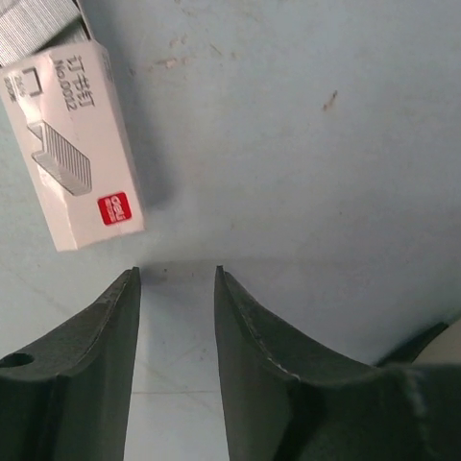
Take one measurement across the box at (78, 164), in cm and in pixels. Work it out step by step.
Actual size: about 5.3 cm
Edge pixels: (46, 49), (100, 240)
Size in pixels = sqrt((100 - 46)^2 + (240 - 49)^2) = 198 px
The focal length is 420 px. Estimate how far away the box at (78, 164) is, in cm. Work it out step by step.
Distance = focal length * actual size / size in pixels = 420 * 5.3 / 198 = 11.2 cm
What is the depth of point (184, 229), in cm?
14.9
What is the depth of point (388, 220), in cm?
15.4
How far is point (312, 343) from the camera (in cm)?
8.3
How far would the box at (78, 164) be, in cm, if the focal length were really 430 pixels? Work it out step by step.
Distance = focal length * actual size / size in pixels = 430 * 5.3 / 198 = 11.5 cm
